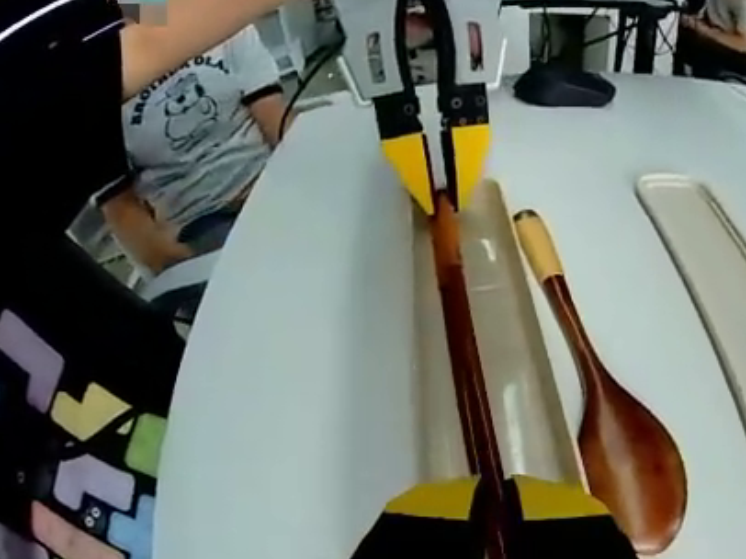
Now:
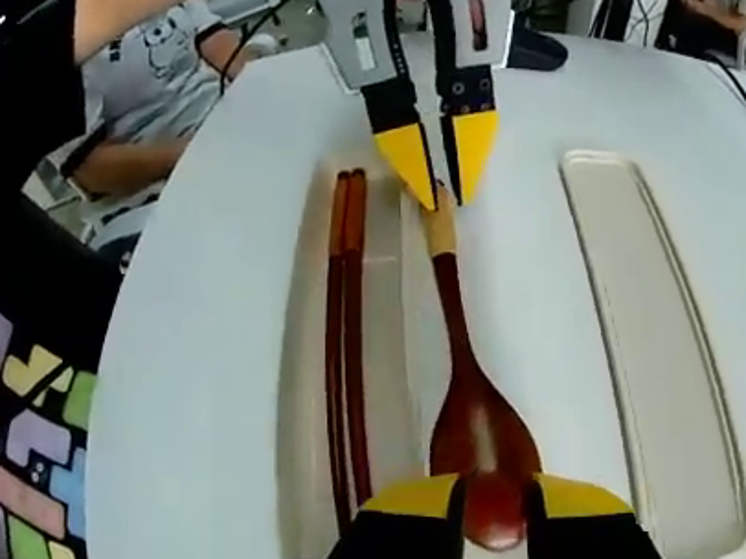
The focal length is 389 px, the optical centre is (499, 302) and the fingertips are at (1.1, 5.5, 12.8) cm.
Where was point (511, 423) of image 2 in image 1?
[648, 426]
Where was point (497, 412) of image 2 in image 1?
[636, 417]
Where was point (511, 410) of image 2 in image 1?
[648, 414]
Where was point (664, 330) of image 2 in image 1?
out of view
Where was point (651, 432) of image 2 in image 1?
out of view
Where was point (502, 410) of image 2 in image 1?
[637, 415]
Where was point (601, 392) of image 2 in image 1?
[720, 392]
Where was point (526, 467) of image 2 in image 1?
[667, 466]
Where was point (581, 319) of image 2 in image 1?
[689, 328]
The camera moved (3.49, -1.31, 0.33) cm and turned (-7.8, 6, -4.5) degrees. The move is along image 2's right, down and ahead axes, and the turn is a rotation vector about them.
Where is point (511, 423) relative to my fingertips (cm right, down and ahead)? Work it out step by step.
Same point in image 1: (648, 426)
Lens distortion: too large to triangulate
Depth ≈ 14.2 cm
Right of the camera ≈ 0.5 cm
Down from the camera ≈ 4.6 cm
Offset = (right, down, depth) - fingertips = (0.5, 4.6, 14.2) - (1.1, 5.5, 12.8) = (-0.6, -0.9, 1.4) cm
Would closing now pinch that exact spot? maybe
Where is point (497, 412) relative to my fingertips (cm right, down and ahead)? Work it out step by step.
Same point in image 1: (636, 417)
Lens distortion: too large to triangulate
Depth ≈ 14.4 cm
Right of the camera = (x - centre x) × depth / focal length = (497 - 499) × 14.4 / 389 = -0.1 cm
Down from the camera = (y - centre y) × depth / focal length = (412 - 302) × 14.4 / 389 = 4.1 cm
Offset = (right, down, depth) - fingertips = (-0.1, 4.1, 14.4) - (1.1, 5.5, 12.8) = (-1.2, -1.4, 1.6) cm
Would closing now pinch that exact spot? no
